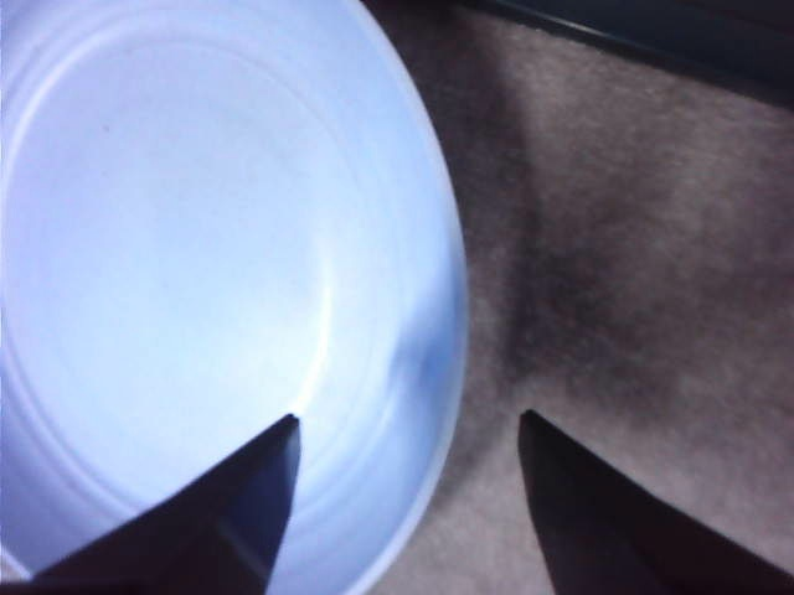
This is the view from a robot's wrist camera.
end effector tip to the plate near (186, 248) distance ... 9 centimeters
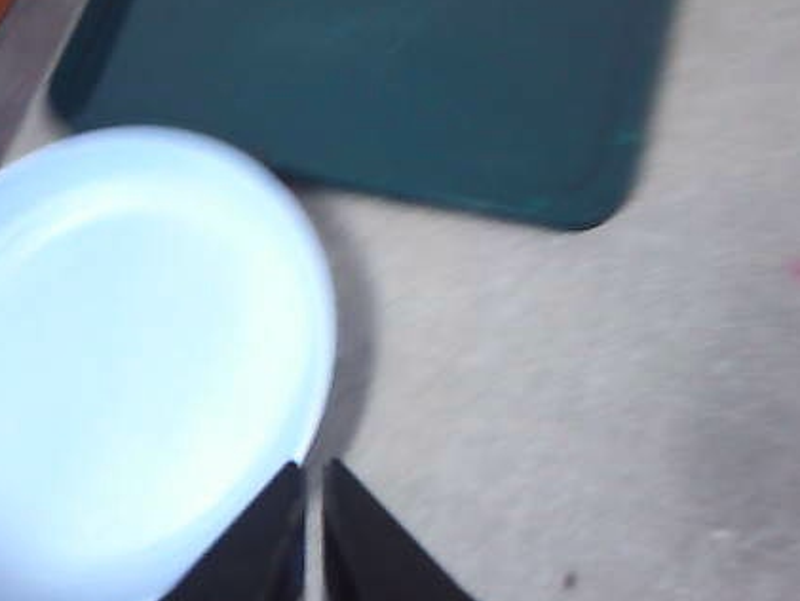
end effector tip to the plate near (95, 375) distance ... 24 centimeters
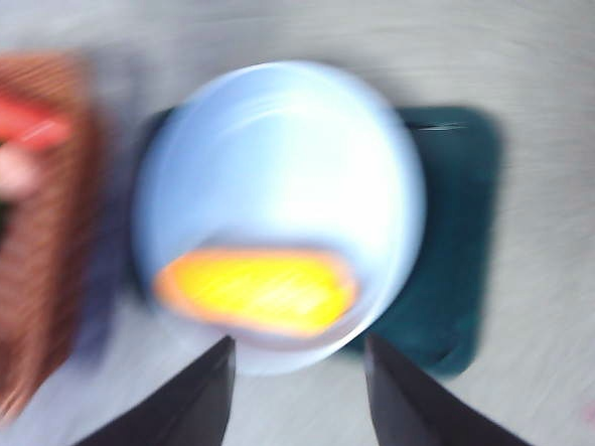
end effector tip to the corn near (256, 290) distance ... 15 centimeters
